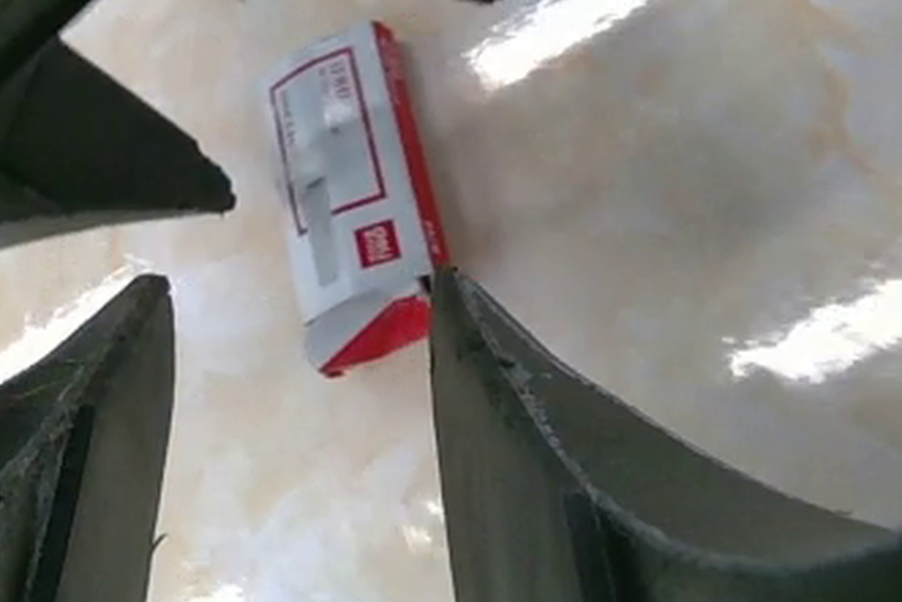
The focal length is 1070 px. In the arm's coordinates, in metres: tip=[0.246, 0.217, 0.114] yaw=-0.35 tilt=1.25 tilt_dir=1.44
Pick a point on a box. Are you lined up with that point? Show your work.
Box: pixel (344, 132)
Going straight down, the gripper lands at: (562, 370)
Offset right in the picture ~ -0.047 m
Offset up in the picture ~ 0.059 m
Picture right, in the arm's axes = (cos(yaw), sin(yaw)) = (cos(-0.35), sin(-0.35)) = (0.939, -0.343)
Picture up, in the arm's axes = (-sin(yaw), cos(yaw)) = (0.343, 0.939)
Move = offset right * picture right + offset up * picture up = -0.047 * (0.939, -0.343) + 0.059 * (0.343, 0.939) = (-0.024, 0.072) m
Goal = tip + move = (0.246, 0.217) + (-0.024, 0.072) = (0.222, 0.289) m
Distance to move = sqrt((-0.024)**2 + 0.072**2) = 0.076 m
Lined up (within 0.02 m)? 0.076 >= 0.02, so no
